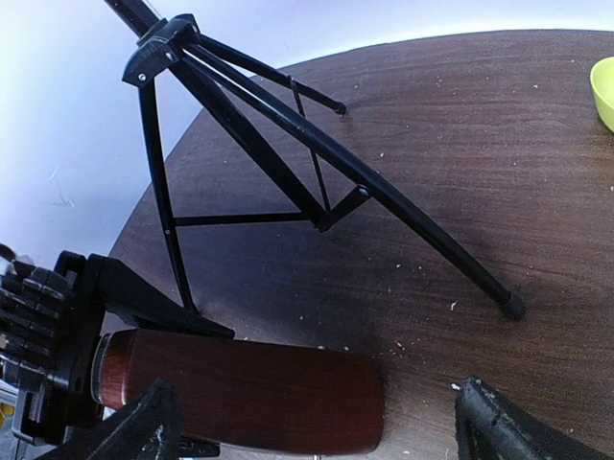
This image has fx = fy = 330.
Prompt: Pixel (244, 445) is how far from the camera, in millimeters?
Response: 138 millimeters

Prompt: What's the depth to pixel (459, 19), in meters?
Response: 0.436 meters

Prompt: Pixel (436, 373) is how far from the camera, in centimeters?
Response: 22.9 centimeters

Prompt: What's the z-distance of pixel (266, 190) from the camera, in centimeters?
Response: 46.2 centimeters

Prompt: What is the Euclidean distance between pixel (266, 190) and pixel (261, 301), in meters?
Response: 0.172 meters

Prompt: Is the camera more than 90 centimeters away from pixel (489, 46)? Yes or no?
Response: no

